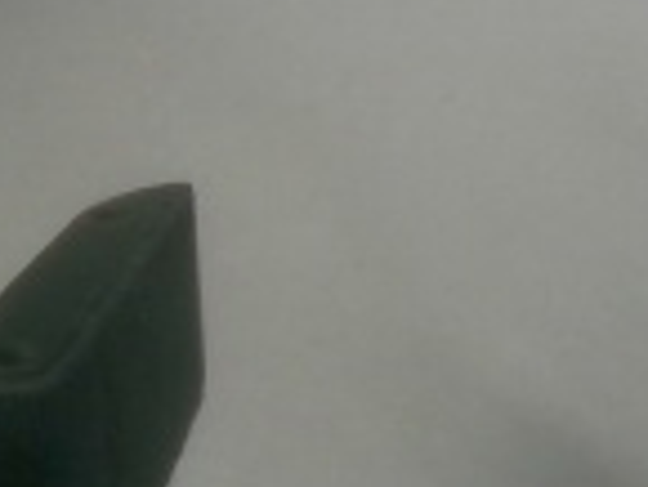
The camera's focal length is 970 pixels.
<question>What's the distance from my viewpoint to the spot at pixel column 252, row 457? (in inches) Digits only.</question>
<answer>6.0</answer>
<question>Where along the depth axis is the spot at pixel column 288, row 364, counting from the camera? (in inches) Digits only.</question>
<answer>6.3</answer>
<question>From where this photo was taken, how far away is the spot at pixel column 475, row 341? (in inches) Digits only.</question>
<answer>6.1</answer>
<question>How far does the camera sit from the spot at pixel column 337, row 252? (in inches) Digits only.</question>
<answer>6.7</answer>
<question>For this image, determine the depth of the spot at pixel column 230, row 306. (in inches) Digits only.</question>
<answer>6.6</answer>
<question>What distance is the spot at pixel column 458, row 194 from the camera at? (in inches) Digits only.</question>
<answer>6.8</answer>
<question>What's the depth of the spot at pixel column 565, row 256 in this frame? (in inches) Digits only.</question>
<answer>6.3</answer>
